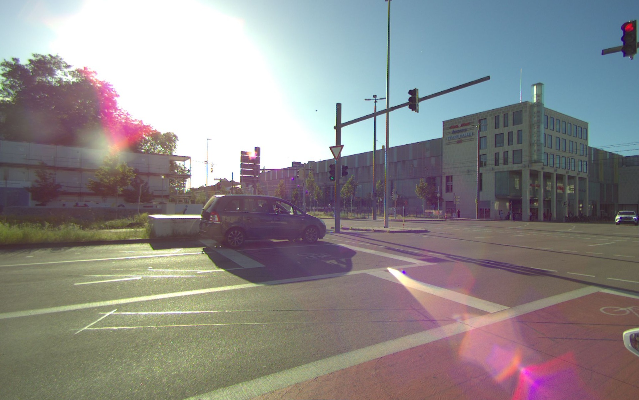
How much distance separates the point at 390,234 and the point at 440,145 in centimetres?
6622

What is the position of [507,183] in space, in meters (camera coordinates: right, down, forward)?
(35.63, -3.57, 62.96)

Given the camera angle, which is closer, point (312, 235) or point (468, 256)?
point (468, 256)

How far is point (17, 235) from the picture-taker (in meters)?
9.69

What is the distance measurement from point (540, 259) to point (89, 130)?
68.0 m

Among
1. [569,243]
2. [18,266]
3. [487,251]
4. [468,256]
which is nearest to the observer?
[18,266]

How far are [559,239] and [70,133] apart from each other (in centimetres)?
5598

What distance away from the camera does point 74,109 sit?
157ft

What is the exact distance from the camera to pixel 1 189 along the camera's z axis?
3535cm

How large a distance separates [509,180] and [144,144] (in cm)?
6980

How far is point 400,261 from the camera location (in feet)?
26.9

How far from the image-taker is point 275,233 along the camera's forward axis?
10893mm

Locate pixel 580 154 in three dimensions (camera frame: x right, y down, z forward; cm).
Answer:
(5753, -1029, 7292)

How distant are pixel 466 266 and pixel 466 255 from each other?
167 cm

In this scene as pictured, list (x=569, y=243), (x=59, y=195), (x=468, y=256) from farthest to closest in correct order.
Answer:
(x=59, y=195) > (x=569, y=243) > (x=468, y=256)

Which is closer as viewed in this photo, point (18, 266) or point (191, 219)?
point (18, 266)

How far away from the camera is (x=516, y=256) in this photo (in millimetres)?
9317

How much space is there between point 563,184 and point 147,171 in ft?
256

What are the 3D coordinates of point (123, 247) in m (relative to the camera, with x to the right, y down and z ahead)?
(-5.72, 1.23, 9.44)

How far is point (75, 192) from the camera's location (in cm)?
4028

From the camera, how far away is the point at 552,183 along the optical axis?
65.8 m

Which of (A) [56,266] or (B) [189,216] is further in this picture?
(B) [189,216]

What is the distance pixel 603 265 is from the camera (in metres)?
8.20
